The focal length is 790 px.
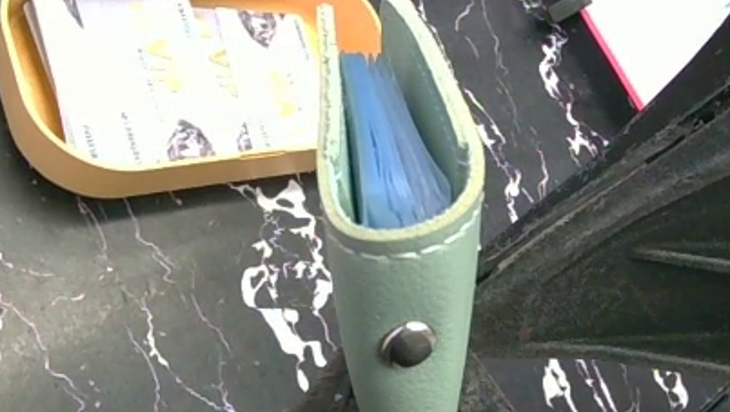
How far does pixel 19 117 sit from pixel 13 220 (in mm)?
45

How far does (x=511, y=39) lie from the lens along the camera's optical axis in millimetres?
557

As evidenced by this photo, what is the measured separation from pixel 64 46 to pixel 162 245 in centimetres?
9.6

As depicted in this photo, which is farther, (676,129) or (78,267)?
(78,267)

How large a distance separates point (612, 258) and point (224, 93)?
0.291m

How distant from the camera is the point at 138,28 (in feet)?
1.229

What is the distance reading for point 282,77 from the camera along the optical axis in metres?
0.427

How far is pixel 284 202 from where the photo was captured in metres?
0.413

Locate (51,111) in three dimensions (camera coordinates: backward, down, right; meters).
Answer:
(-0.353, -0.040, -0.134)

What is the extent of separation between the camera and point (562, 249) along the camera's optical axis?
13.5cm

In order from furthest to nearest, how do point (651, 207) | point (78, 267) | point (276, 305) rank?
point (276, 305), point (78, 267), point (651, 207)

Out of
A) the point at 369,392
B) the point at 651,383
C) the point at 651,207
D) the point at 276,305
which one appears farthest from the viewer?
the point at 651,383

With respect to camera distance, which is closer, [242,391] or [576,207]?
[576,207]

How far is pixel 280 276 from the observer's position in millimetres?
397

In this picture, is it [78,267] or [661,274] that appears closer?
[661,274]

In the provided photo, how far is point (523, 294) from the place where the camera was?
5.46 inches

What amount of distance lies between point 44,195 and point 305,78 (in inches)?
5.94

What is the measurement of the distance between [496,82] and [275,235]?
0.694 feet

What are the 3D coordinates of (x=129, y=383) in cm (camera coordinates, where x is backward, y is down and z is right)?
(-34.1, 7.7, -10.1)

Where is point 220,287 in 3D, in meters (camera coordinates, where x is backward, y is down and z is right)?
(-0.379, 0.039, -0.068)

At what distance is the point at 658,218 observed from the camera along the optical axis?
0.444 ft

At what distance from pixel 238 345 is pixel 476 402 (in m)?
0.279

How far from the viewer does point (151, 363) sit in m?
0.349
